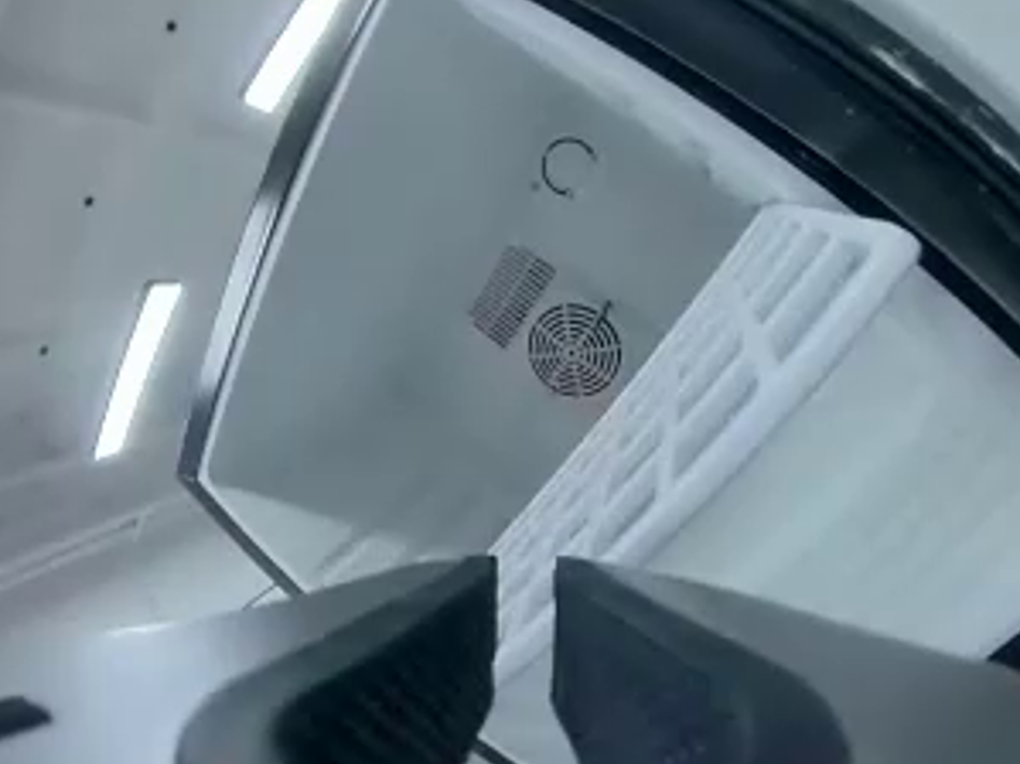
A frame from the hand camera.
Question: Give me the width of the round fan grille located at (581, 349), please. Measure in inches. Answer in JSON.
Answer: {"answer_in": 3.3}

